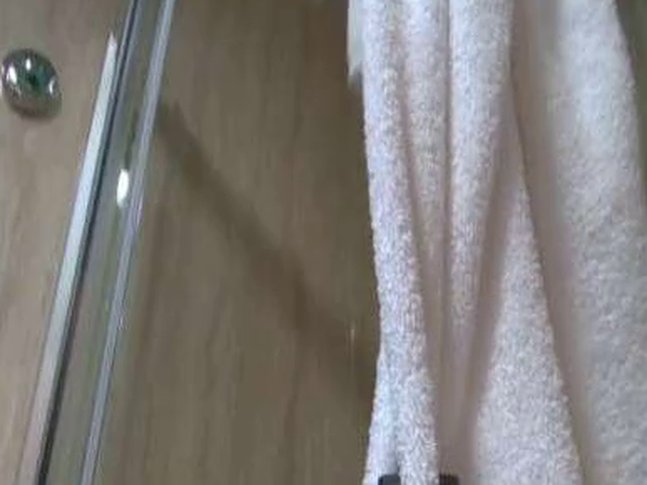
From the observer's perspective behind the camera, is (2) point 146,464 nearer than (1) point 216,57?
Yes

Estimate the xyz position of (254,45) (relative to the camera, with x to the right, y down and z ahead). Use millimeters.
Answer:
(-144, -320, 1253)

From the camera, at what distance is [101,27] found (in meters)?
1.174

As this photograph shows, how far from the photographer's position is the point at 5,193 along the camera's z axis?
102.3cm

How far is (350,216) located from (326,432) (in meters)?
0.380

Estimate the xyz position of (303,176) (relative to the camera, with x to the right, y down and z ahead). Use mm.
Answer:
(-40, -108, 1247)

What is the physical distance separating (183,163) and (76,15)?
301 mm

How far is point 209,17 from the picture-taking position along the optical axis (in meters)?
1.220

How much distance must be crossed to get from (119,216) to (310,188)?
0.660 m

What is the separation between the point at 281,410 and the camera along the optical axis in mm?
1106

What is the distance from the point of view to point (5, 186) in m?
1.026

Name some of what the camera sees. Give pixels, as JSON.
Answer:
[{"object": "hanging towel", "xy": [494, 238]}]

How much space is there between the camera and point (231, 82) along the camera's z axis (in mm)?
1206

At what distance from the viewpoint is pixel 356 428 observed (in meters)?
1.168

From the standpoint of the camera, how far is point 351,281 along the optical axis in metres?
1.253

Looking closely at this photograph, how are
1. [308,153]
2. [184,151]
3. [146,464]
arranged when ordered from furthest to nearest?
[308,153]
[184,151]
[146,464]

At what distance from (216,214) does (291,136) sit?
8.95 inches

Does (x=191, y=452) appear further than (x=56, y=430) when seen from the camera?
Yes
